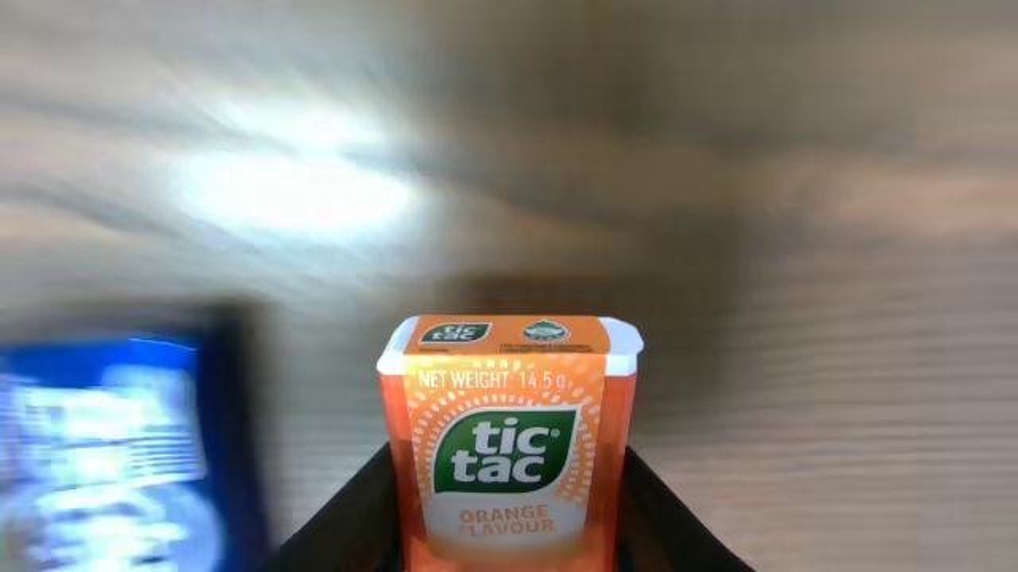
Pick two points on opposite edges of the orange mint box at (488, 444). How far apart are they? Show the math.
Actual size ~ 3.5 cm
Edge pixels: (392, 444), (625, 444)
Size in the image = 625 - 392 = 233 px
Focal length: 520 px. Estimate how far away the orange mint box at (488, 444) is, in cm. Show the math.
Distance from the camera = focal length * actual size / size in the image = 520 * 3.5 / 233 = 7.8 cm
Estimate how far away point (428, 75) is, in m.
0.106
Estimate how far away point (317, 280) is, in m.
0.115
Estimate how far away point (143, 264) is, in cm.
11.1
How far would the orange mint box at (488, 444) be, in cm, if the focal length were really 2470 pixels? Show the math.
Distance from the camera = focal length * actual size / size in the image = 2470 * 3.5 / 233 = 37.1 cm
